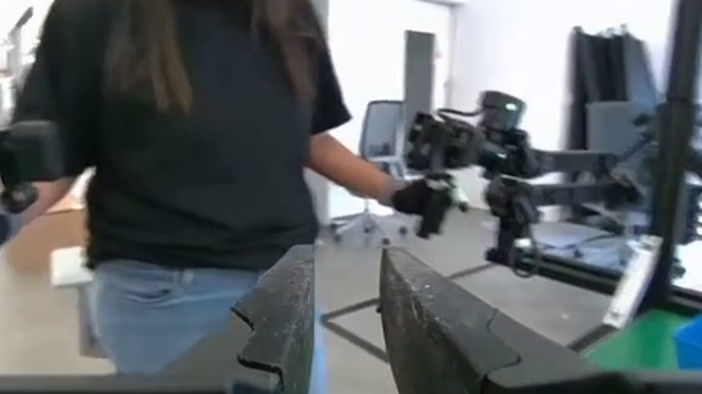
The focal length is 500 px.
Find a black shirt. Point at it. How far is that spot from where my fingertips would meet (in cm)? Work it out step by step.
Where the fingertips would meet: at (361, 278), depth ≈ 10.9 cm
Black shirt: at (200, 203), depth ≈ 71.2 cm
Ahead = object depth - fingertip depth = 71.2 - 10.9 = 60.3 cm
Right of the fingertips ≈ -17.3 cm
Down from the fingertips ≈ -0.5 cm
Straight-line distance = √(ahead² + right² + down²) = √(60.3² + (-17.3)² + (-0.5)²) = 62.7 cm
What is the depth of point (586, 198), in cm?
95.3
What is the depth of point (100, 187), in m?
0.711
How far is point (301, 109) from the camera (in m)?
0.775
